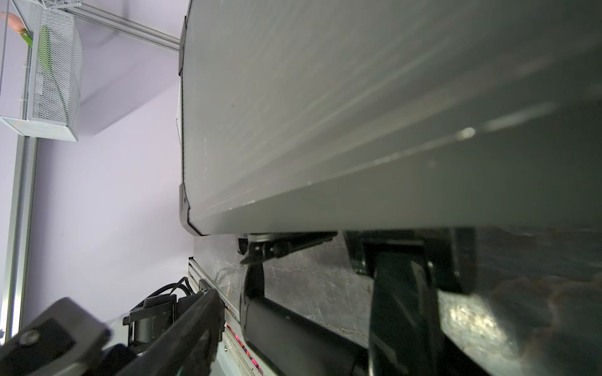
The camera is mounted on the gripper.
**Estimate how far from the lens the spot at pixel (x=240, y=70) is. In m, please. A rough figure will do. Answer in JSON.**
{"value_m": 0.09}

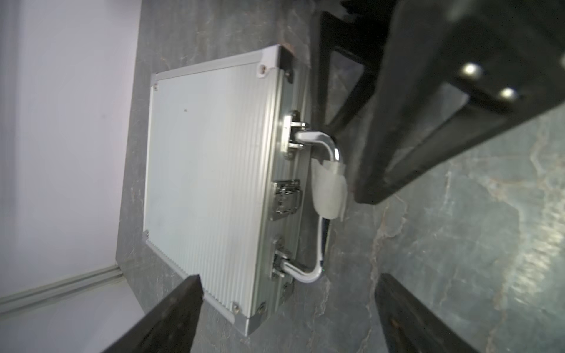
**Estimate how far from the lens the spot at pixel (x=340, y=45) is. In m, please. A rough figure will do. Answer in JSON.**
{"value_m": 0.12}

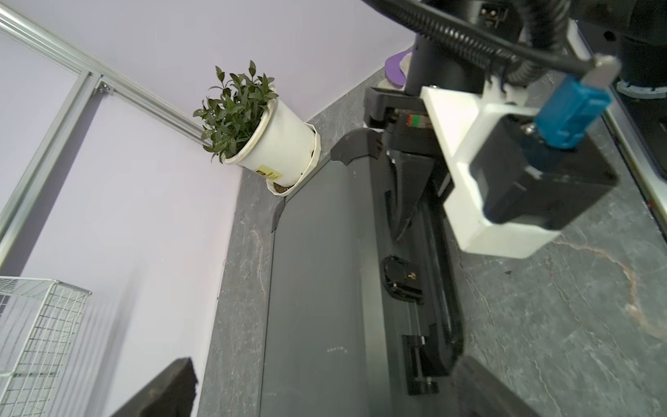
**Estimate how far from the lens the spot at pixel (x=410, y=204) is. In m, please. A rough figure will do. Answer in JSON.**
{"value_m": 0.19}

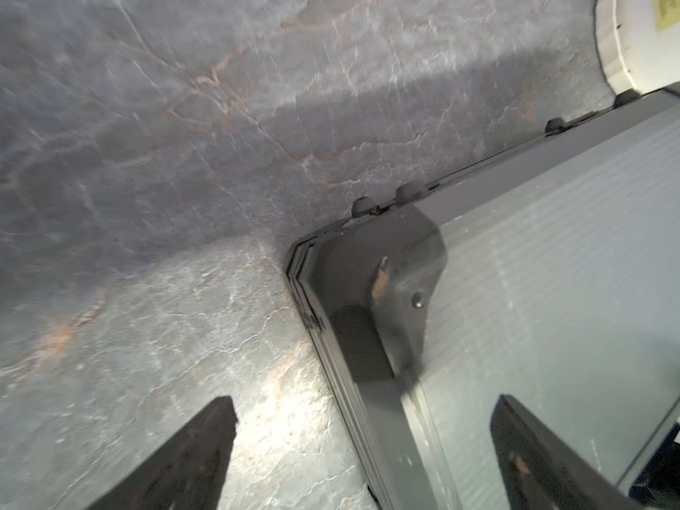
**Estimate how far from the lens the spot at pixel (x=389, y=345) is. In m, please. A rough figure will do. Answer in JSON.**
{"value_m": 0.10}

